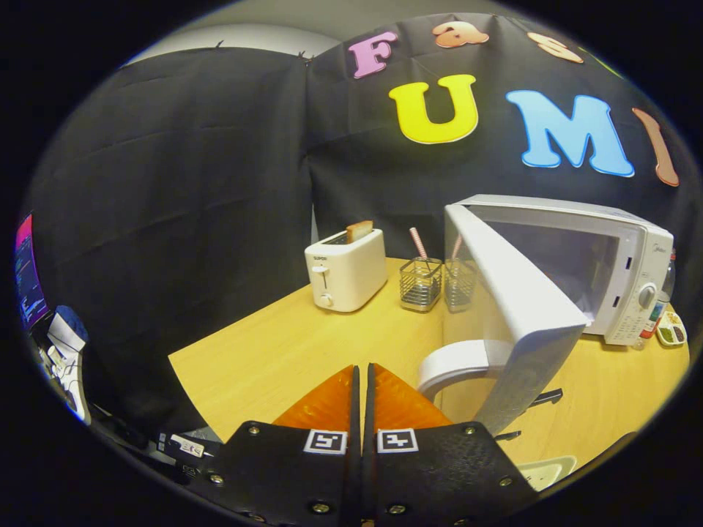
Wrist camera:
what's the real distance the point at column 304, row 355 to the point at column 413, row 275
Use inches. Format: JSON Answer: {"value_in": 11.2}
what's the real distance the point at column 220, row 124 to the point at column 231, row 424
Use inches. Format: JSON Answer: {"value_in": 37.9}
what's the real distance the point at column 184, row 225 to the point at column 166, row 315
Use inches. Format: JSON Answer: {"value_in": 13.5}
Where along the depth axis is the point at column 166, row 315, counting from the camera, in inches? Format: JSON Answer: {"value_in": 23.8}
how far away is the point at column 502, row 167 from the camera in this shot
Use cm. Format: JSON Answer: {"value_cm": 51.4}
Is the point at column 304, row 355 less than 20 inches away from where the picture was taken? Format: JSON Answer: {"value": true}
